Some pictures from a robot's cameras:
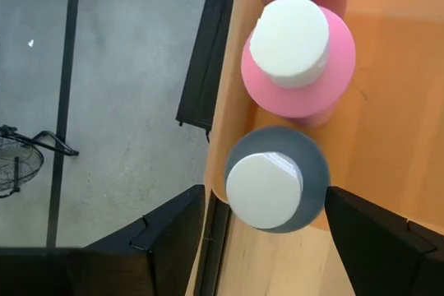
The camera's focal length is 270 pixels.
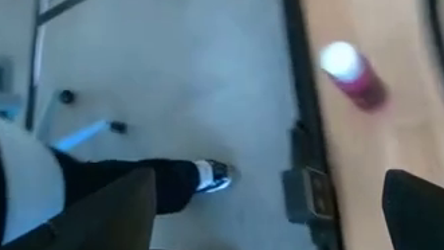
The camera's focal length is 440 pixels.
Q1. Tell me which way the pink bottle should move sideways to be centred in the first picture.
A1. left

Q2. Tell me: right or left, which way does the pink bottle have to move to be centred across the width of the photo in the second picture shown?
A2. left

